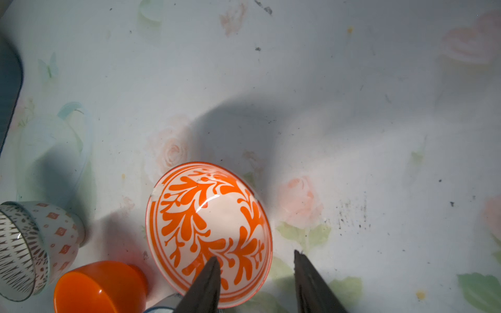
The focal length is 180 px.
Question: To get my fingers lined up with the orange-white patterned bowl at 206,216, which way and how far do I move sideways in metres?
Answer: left by 0.053 m

Question: Forward distance along the gripper's pointing direction, fingertips to the orange-white patterned bowl at 206,216 in metres?
Answer: 0.085 m

